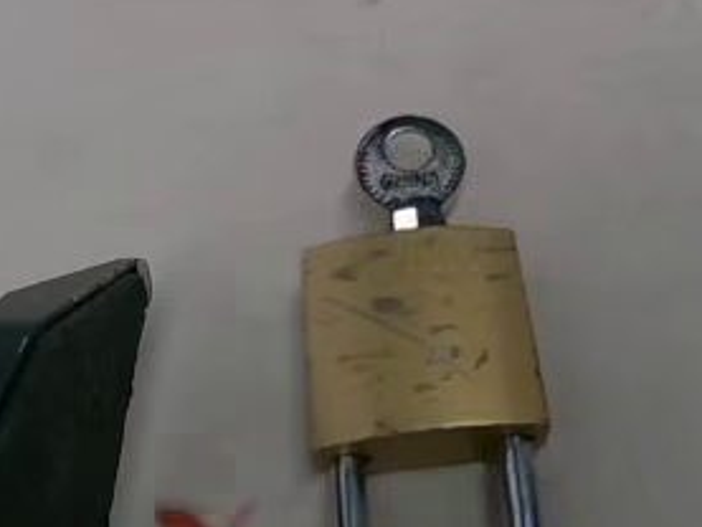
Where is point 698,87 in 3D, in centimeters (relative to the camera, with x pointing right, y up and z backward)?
(4.1, 2.1, -11.7)

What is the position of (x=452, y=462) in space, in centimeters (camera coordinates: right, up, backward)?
(1.0, -1.9, -9.6)

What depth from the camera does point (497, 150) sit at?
114mm

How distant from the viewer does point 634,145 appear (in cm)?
11.3

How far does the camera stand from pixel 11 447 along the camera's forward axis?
0.228 feet

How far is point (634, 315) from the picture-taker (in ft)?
0.340

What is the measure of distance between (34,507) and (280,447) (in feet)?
0.102

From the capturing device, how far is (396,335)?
0.095 m

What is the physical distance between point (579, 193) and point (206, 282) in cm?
4.2

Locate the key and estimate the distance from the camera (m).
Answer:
[409,165], 0.111 m

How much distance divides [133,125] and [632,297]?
6.1cm

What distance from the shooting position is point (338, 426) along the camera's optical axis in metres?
0.092

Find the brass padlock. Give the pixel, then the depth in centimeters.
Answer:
[424,343], 9.4 centimeters

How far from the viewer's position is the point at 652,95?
117 millimetres

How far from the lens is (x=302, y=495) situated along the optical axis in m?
0.097
